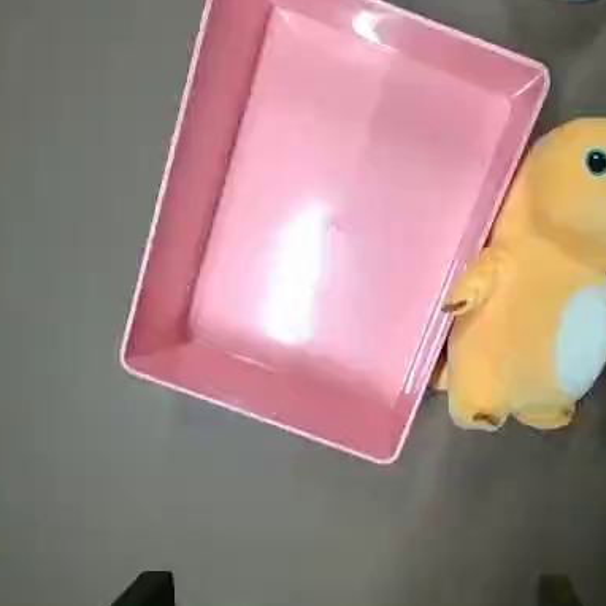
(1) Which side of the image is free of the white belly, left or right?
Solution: Left.
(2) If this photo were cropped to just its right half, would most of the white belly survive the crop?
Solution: Yes.
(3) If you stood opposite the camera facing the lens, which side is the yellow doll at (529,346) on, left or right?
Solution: Left.
